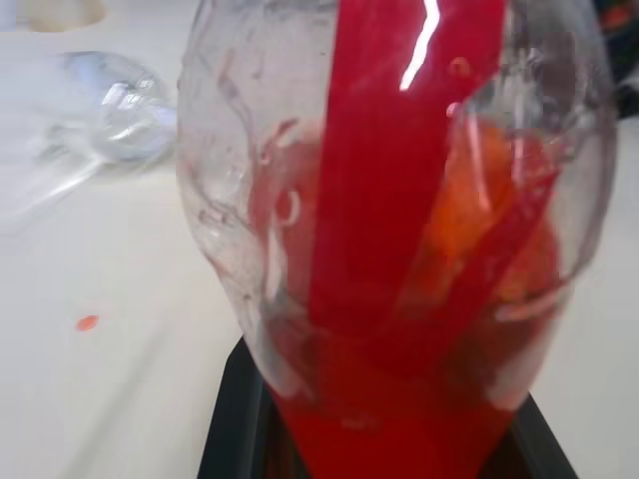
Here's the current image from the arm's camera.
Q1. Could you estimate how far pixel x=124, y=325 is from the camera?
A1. 18.0 cm.

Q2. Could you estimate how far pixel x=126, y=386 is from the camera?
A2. 15.8 cm.

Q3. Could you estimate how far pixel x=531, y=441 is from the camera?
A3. 6.4 cm.

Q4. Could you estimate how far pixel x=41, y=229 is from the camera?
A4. 23.4 cm.

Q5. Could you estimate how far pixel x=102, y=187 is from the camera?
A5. 25.8 cm.

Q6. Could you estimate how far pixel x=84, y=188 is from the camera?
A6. 26.0 cm.

